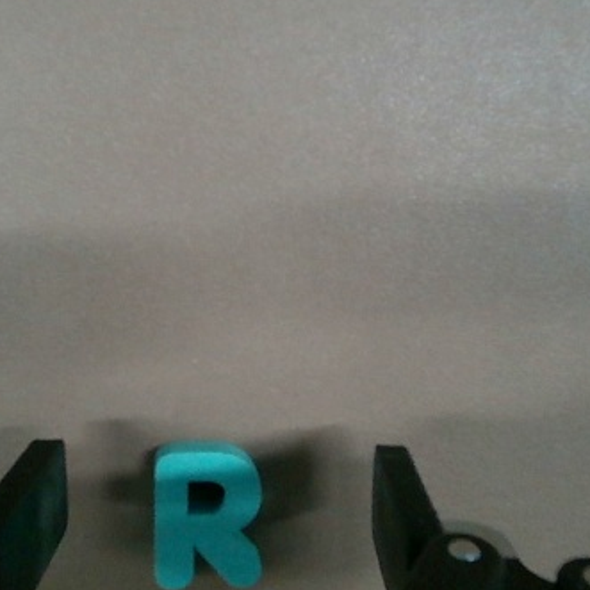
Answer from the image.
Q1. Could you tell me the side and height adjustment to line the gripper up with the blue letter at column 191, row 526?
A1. 0.6 cm to the left / 0.8 cm down.

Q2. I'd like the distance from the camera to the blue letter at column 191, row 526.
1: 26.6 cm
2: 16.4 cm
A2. 2

